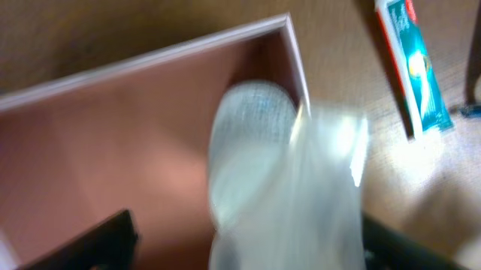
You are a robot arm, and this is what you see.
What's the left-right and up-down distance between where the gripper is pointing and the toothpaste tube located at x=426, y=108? right: 0.155 m; up: 0.004 m
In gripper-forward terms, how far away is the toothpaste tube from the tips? about 0.121 m
